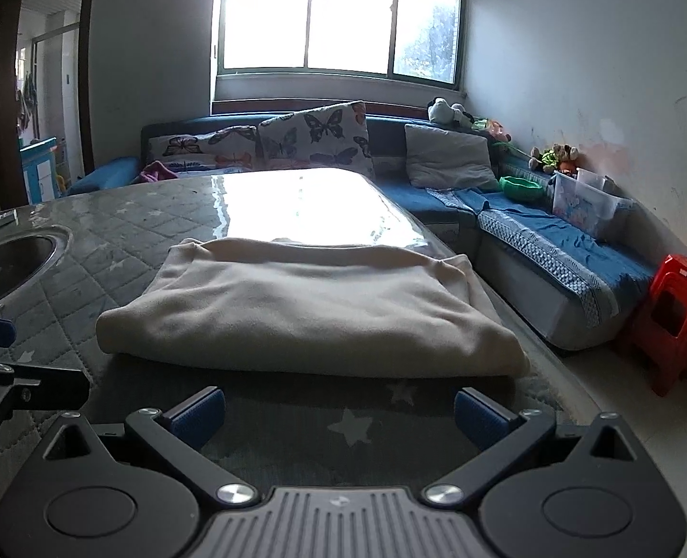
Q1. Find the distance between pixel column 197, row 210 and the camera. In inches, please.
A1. 18.7in.

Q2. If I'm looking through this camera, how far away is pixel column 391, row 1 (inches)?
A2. Roughly 89.7in from the viewpoint.

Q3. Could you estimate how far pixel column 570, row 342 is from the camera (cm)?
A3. It's roughly 120.1cm from the lens.

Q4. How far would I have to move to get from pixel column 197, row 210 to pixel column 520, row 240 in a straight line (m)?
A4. Just about 1.338m.

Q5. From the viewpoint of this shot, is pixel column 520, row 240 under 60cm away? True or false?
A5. False

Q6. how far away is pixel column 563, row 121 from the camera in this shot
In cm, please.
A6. It's about 177.7cm away.

